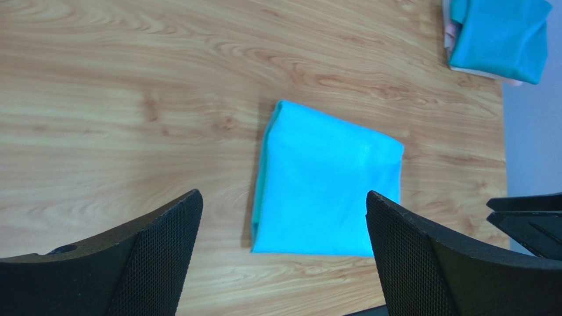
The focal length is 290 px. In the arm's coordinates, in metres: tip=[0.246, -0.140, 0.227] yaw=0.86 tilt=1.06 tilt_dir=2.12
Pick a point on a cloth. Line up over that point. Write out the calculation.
Cloth: at (330, 160)
Where the gripper would land: (198, 193)
Offset right in the image ≈ 0.177 m
Offset up in the image ≈ 0.046 m
Image right, in the arm's axes = (cos(yaw), sin(yaw)) = (cos(0.86), sin(0.86)) = (0.652, 0.758)
Image up, in the arm's axes = (-sin(yaw), cos(yaw)) = (-0.758, 0.652)
Move = offset right × image right + offset up × image up = 0.177 × (0.652, 0.758) + 0.046 × (-0.758, 0.652) = (0.081, 0.164) m
New position = tip + move = (0.246, -0.140) + (0.081, 0.164) = (0.327, 0.024) m
Length of the move = √(0.081² + 0.164²) = 0.183 m
Already lined up (within 0.02 m)? 0.183 ≥ 0.02, so no
